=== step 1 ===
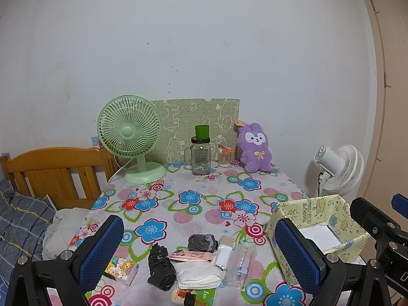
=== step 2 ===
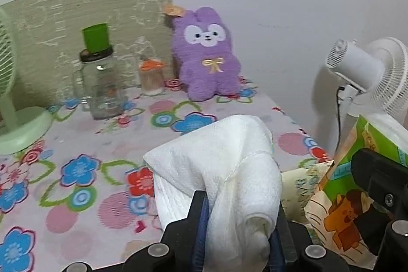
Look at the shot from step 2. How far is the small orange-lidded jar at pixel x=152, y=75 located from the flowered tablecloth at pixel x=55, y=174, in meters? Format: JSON {"estimate_m": 0.296}
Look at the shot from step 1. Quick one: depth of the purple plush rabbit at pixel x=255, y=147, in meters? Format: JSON {"estimate_m": 0.708}
